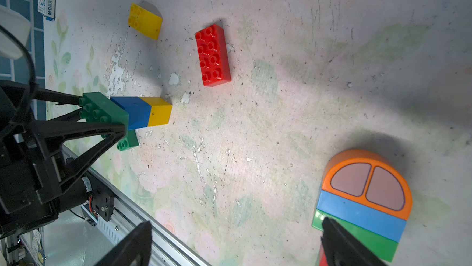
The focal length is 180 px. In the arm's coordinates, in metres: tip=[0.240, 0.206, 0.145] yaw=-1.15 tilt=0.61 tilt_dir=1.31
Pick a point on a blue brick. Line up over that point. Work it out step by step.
Blue brick: at (134, 105)
Going straight down, the gripper lands at: (288, 160)
Offset right in the image ≈ -0.188 m
Offset up in the image ≈ 0.057 m
Image right, in the arm's axes = (cos(yaw), sin(yaw)) = (cos(-1.15), sin(-1.15)) = (0.408, -0.913)
Image up, in the arm's axes = (-sin(yaw), cos(yaw)) = (0.913, 0.408)
Move = offset right · image right + offset up · image up = -0.188 · (0.408, -0.913) + 0.057 · (0.913, 0.408) = (-0.025, 0.195) m
Goal = tip + move = (0.240, 0.206) + (-0.025, 0.195) = (0.215, 0.401) m
Distance to move = √((-0.025)² + 0.195²) = 0.197 m
Already lined up (within 0.02 m)? 0.197 ≥ 0.02, so no
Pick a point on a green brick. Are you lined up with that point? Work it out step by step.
Green brick: at (381, 245)
Going straight down, the gripper lands at: (288, 160)
Offset right in the image ≈ 0.084 m
Offset up in the image ≈ -0.049 m
Image right, in the arm's axes = (cos(yaw), sin(yaw)) = (cos(-1.15), sin(-1.15)) = (0.408, -0.913)
Image up, in the arm's axes = (-sin(yaw), cos(yaw)) = (0.913, 0.408)
Move = offset right · image right + offset up · image up = 0.084 · (0.408, -0.913) + (-0.049) · (0.913, 0.408) = (-0.010, -0.097) m
Goal = tip + move = (0.240, 0.206) + (-0.010, -0.097) = (0.230, 0.109) m
Distance to move = √((-0.010)² + (-0.097)²) = 0.098 m
Lined up (within 0.02 m)? 0.098 ≥ 0.02, so no
